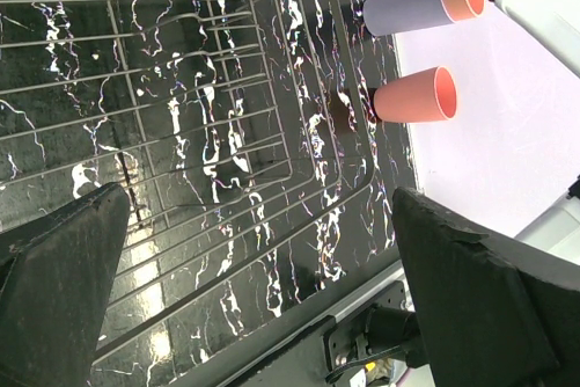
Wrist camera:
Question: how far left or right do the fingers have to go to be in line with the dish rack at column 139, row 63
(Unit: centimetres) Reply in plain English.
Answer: I need to move sideways to line up with the dish rack at column 139, row 63, and the move is 11.5 centimetres to the left.

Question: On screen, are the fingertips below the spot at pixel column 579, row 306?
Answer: No.

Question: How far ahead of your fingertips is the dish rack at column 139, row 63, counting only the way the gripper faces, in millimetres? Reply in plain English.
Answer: In the gripper's forward direction, the gap from the tips to the dish rack at column 139, row 63 measures 231 millimetres.

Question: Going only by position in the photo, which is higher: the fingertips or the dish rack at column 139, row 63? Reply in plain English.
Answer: In the photo, the dish rack at column 139, row 63 appears higher than the fingertips.

